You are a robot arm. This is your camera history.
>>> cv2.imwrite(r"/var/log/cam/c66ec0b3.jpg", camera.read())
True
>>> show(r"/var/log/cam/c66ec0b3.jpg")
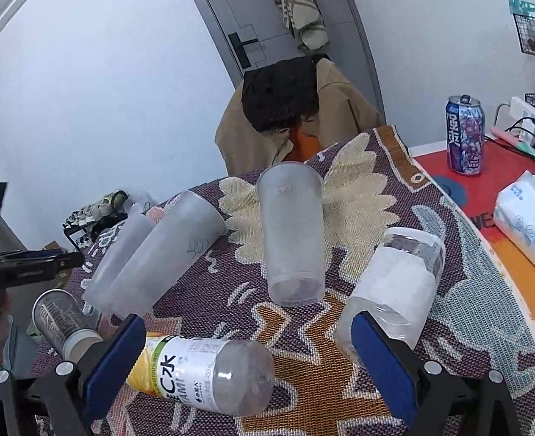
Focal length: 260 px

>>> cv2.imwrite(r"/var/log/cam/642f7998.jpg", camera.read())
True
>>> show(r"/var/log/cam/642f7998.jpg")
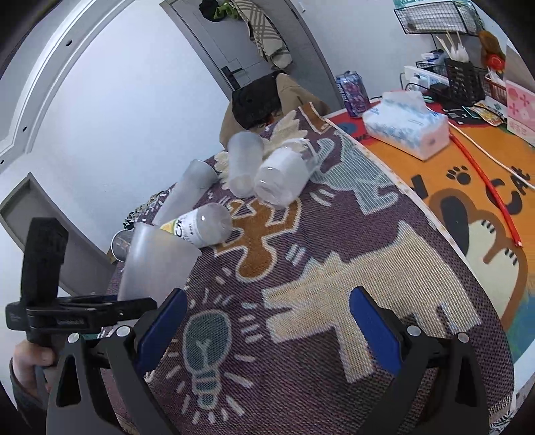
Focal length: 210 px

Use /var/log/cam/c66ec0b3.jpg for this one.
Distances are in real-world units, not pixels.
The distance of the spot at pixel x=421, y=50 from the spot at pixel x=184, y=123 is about 140.8 cm.
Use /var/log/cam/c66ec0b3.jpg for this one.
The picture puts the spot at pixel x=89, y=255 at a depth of 42.5 cm.
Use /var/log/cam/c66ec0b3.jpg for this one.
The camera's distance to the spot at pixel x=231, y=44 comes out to 126.2 cm.
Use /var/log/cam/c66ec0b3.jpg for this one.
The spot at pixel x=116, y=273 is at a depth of 31.0 cm.
